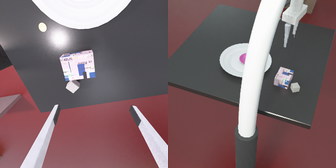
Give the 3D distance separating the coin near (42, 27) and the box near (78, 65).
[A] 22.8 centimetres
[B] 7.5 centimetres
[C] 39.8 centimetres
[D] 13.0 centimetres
D
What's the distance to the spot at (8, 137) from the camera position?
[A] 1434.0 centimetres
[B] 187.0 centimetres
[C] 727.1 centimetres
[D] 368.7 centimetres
B
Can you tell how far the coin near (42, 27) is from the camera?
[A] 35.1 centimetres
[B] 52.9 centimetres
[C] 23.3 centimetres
C
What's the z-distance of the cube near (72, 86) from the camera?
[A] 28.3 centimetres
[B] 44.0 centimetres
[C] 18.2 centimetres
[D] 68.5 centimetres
A
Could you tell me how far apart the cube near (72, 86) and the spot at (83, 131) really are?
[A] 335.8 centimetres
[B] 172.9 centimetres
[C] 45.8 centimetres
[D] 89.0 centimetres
B
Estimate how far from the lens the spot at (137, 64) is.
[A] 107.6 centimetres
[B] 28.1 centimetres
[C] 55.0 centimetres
B
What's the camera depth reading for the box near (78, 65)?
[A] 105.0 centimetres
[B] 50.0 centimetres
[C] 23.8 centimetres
C
